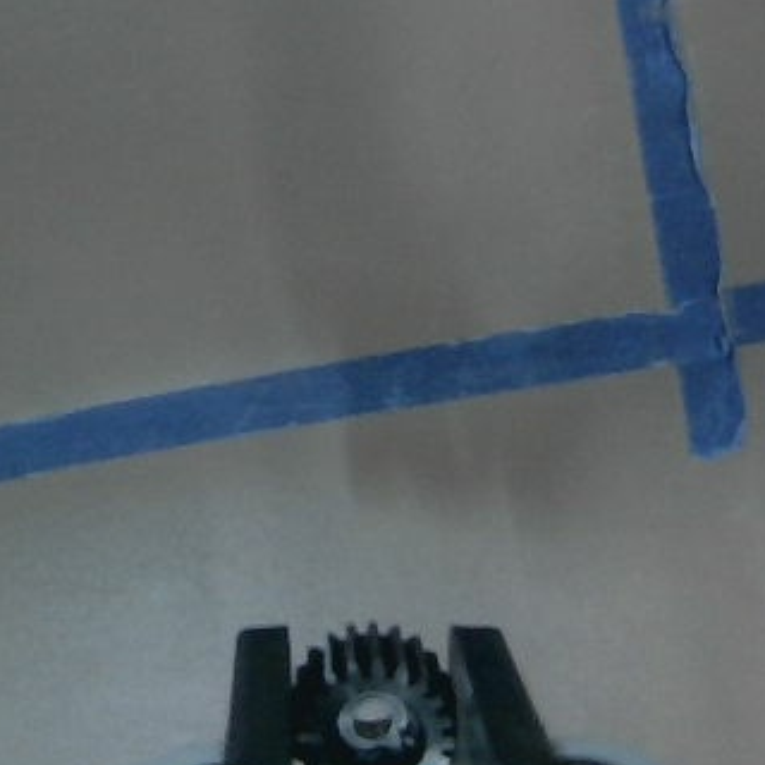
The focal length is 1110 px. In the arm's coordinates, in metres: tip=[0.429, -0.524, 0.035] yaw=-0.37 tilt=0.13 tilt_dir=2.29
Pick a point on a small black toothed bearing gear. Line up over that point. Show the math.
Small black toothed bearing gear: at (371, 732)
Spot straight below the gripper: (368, 699)
Error right in the image ≈ 0.001 m
Error up in the image ≈ 0.005 m, after correcting for the viewing angle (in raw pixels, the point is below the landing spot)
Image right, in the arm's axes = (cos(yaw), sin(yaw)) = (cos(-0.37), sin(-0.37)) = (0.932, -0.362)
Image up, in the arm's axes = (-sin(yaw), cos(yaw)) = (0.362, 0.932)
Move = error right × image right + error up × image up = 0.001 × (0.932, -0.362) + 0.005 × (0.362, 0.932) = (0.003, 0.004) m
Target = tip + move = (0.429, -0.524) + (0.003, 0.004) = (0.432, -0.520) m
Distance to move = √(0.003² + 0.004²) = 0.005 m
Lined up before moving (within 0.02 m)? 0.005 < 0.02, so yes
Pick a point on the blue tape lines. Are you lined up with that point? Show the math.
Blue tape lines: at (699, 352)
Spot straight below the gripper: (368, 699)
Error right in the image ≈ 0.054 m
Error up in the image ≈ 0.046 m
Image right, in the arm's axes = (cos(yaw), sin(yaw)) = (cos(-0.37), sin(-0.37)) = (0.932, -0.362)
Image up, in the arm's axes = (-sin(yaw), cos(yaw)) = (0.362, 0.932)
Move = error right × image right + error up × image up = 0.054 × (0.932, -0.362) + 0.046 × (0.362, 0.932) = (0.067, 0.023) m
Target = tip + move = (0.429, -0.524) + (0.067, 0.023) = (0.496, -0.501) m
Distance to move = √(0.067² + 0.023²) = 0.071 m
Lined up (within 0.02 m)? 0.071 ≥ 0.02, so no
